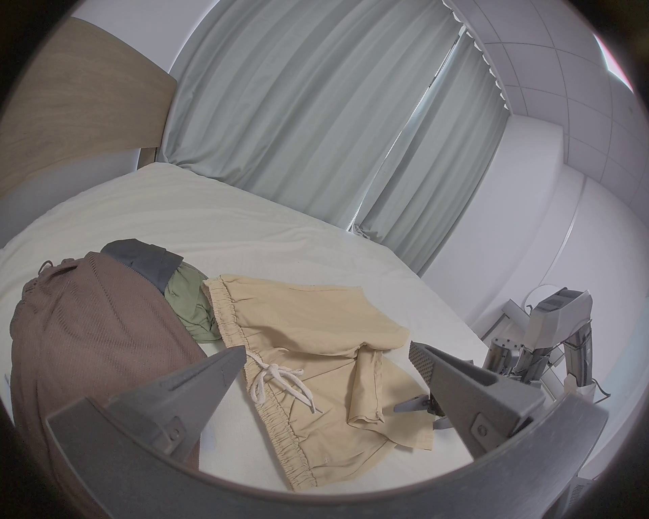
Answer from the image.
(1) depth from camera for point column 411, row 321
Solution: ~581 millimeters
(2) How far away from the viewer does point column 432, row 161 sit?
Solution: ~1274 millimeters
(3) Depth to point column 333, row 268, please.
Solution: ~658 millimeters
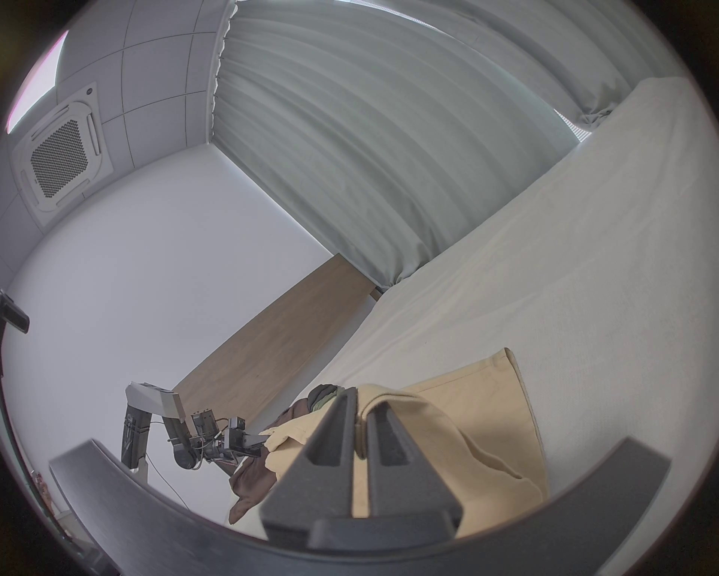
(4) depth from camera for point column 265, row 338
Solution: ~1003 millimeters
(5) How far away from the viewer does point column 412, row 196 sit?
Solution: ~962 millimeters
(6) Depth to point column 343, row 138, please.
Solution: ~924 millimeters
